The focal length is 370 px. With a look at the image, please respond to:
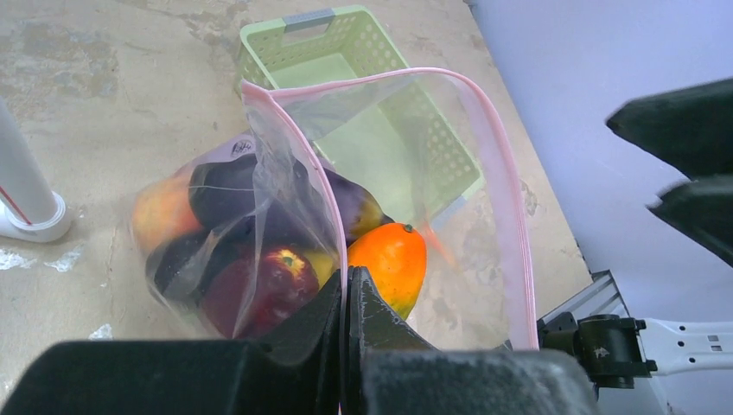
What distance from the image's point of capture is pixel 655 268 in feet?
2.269

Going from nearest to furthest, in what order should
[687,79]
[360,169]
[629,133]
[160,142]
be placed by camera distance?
[629,133]
[160,142]
[360,169]
[687,79]

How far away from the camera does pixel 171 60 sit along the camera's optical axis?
0.414 m

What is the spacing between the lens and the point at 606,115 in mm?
710

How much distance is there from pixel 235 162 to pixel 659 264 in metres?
0.778

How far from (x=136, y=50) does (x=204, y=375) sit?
476 mm

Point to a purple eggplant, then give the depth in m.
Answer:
[233,185], 0.242 m

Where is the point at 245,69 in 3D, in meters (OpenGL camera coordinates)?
(-0.134, 0.150, -0.392)

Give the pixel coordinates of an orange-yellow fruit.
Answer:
(389, 259)

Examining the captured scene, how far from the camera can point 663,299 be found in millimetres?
691

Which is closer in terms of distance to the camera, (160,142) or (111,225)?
(111,225)

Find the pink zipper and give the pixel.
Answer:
(510,169)

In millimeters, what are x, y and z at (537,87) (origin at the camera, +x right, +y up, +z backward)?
(360, 269, -806)

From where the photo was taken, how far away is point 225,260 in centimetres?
22.7

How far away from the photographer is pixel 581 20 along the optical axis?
715mm

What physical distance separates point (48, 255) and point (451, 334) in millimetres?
439

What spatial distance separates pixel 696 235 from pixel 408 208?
0.414 m

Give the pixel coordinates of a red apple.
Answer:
(268,282)

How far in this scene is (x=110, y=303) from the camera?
0.312 meters

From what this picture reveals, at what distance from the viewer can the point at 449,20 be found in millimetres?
771

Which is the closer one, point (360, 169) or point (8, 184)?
point (8, 184)
